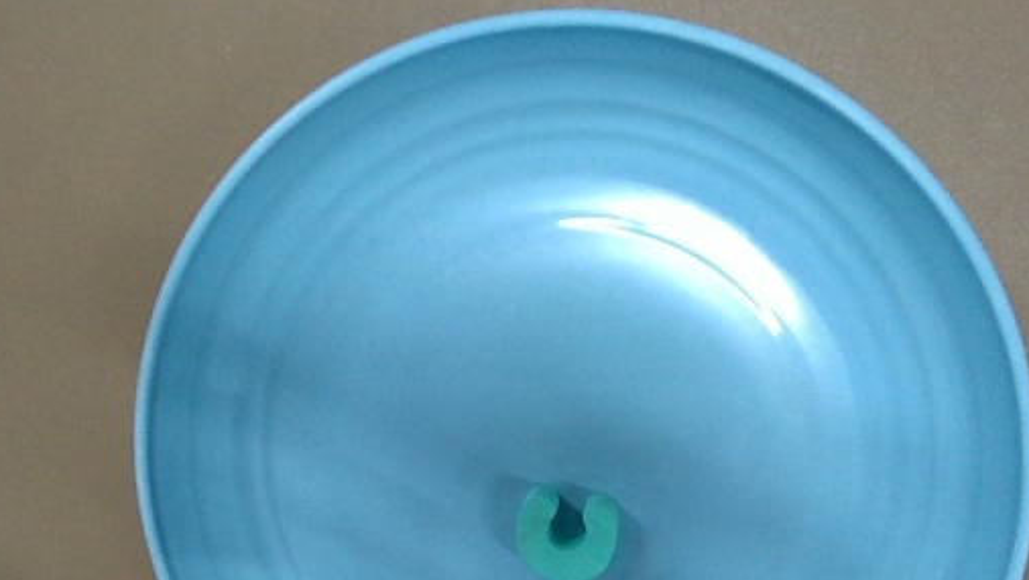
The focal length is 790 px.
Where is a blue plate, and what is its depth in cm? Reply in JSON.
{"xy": [578, 263], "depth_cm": 18.4}
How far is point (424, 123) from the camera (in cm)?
17.4
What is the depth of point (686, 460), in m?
0.190
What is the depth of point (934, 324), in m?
0.171
